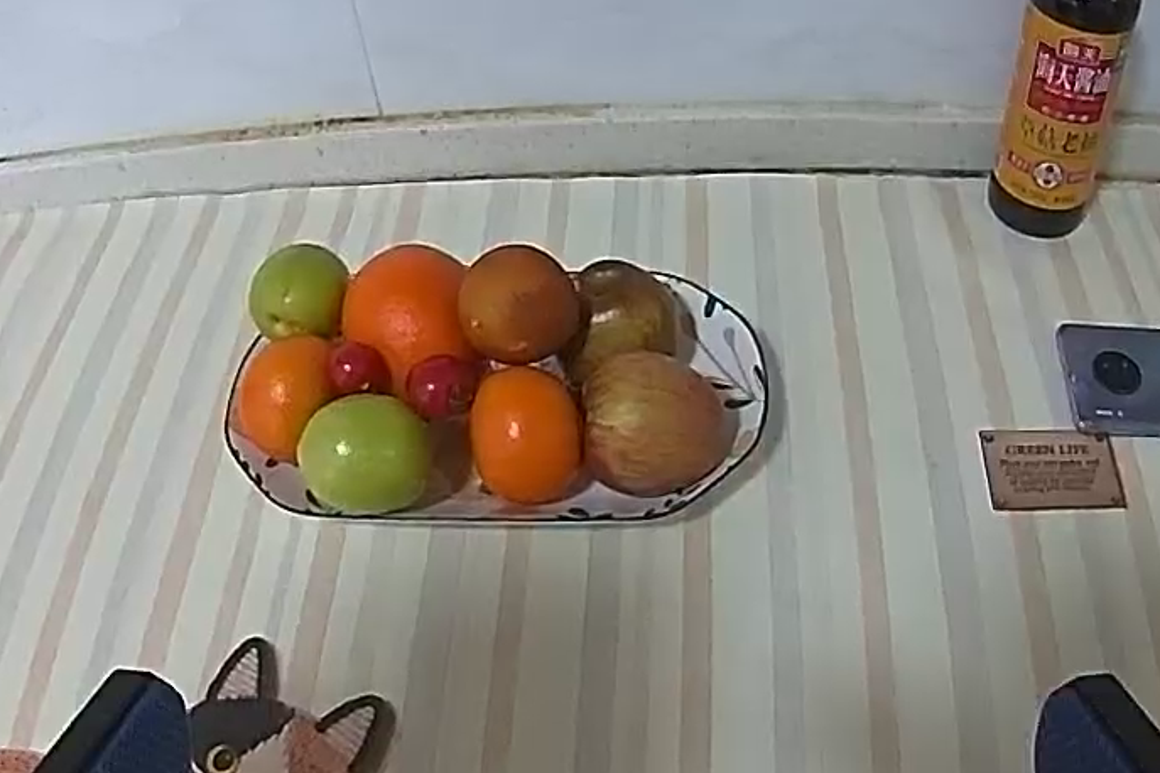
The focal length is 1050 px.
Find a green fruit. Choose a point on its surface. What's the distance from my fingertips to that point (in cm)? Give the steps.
Where the fingertips would meet: at (616, 676), depth: about 12.9 cm
Green fruit: at (367, 446), depth: about 44.9 cm
Forward = object depth - fingertip depth = 44.9 - 12.9 = 32.0 cm
Right of the fingertips: about -10.6 cm
Down from the fingertips: about -1.1 cm
Distance = sqrt(forward^2 + right^2 + down^2) = sqrt(32.0^2 + (-10.6)^2 + (-1.1)^2) = 33.7 cm
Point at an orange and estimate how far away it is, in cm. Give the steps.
Pixel: (527, 416)
Opposite edges: (525, 367), (525, 503)
Size in pixels = 503 - 367 = 136 px
Real size: about 6.1 cm
Depth = focal length * real size / size in pixels = 1050 * 6.1 / 136 = 47.1 cm
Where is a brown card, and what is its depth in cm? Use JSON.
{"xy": [1042, 468], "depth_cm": 49.1}
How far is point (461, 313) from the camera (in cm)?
46.9
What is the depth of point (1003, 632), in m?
0.439
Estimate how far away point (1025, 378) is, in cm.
52.8
